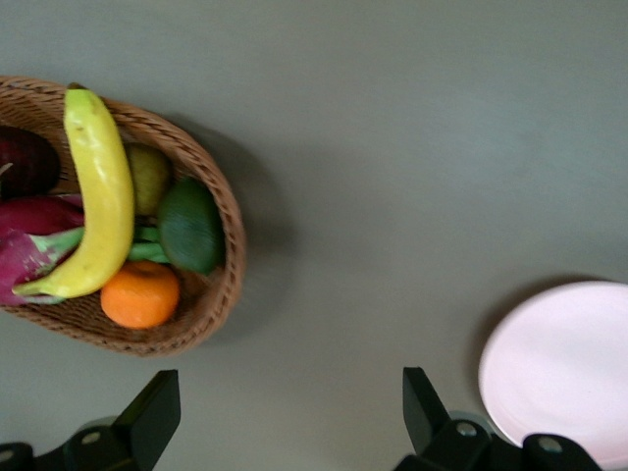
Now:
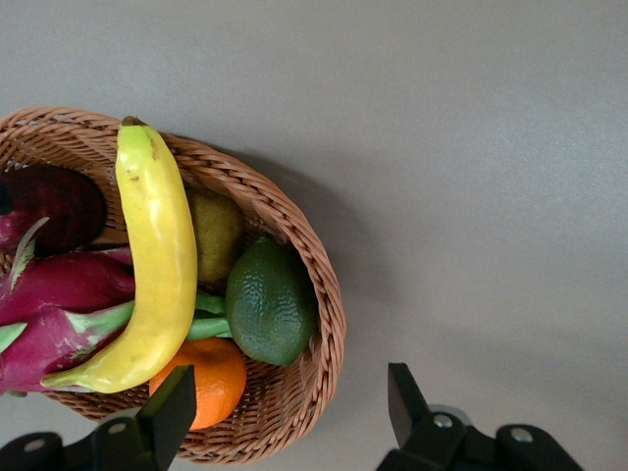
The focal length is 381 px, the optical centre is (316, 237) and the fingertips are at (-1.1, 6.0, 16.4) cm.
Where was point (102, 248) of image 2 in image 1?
[57, 194]
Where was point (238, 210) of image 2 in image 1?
[167, 160]
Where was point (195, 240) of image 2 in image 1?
[131, 179]
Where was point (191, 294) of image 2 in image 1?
[129, 219]
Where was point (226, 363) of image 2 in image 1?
[161, 278]
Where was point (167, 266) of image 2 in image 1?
[108, 195]
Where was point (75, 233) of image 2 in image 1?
[33, 180]
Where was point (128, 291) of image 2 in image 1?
[80, 224]
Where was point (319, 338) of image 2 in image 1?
[226, 249]
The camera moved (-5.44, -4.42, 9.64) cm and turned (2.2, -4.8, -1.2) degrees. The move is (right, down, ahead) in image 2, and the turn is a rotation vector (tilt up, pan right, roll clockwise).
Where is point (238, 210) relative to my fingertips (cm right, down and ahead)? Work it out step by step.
Same point in image 1: (167, 160)
Lens distortion: small
Corrected for the turn = (167, 160) rotated by (-2.2, 4.8, 1.2) degrees = (205, 174)
Parallax in y = 174 − 210 = -36 px
Pixels from centre = 174 − 237 = -63 px
Depth = (focal length × move down − pixels from centre × move ahead) ÷ parallax = (381 × (-4.42) − (-63) × 9.64) ÷ (-36) = (-1684.02 − (-607.32)) ÷ (-36) = -1076.7 ÷ (-36) = 29.9 cm
Right of the camera = (x − centre x) × depth ÷ focal length = (238 − 316) × 29.9 ÷ 381 = -6.1 cm
Down from the camera = (y − centre y) × depth ÷ focal length = (210 − 237) × 29.9 ÷ 381 = -2.1 cm
Offset = (right, down, depth) − fingertips = (-6.1, -2.1, 29.9) − (-1.1, 6.0, 16.4) = (-5.0, -8.1, 13.5) cm
Between the fingers? no
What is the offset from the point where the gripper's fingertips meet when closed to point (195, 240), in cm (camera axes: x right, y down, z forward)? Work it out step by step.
Same point in image 1: (131, 179)
Lens distortion: small
Corrected for the turn = (131, 179) rotated by (-2.2, 4.8, 1.2) degrees = (171, 192)
Parallax in y = 192 − 240 = -48 px
Pixels from centre = 192 − 237 = -45 px
Depth = (focal length × move down − pixels from centre × move ahead) ÷ parallax = (381 × (-4.42) − (-45) × 9.64) ÷ (-48) = (-1684.02 − (-433.8)) ÷ (-48) = -1250.22 ÷ (-48) = 26.0 cm
Right of the camera = (x − centre x) × depth ÷ focal length = (195 − 316) × 26.0 ÷ 381 = -8.3 cm
Down from the camera = (y − centre y) × depth ÷ focal length = (240 − 237) × 26.0 ÷ 381 = 0.2 cm
Offset = (right, down, depth) − fingertips = (-8.3, 0.2, 26.0) − (-1.1, 6.0, 16.4) = (-7.2, -5.8, 9.6) cm
Between the fingers? no
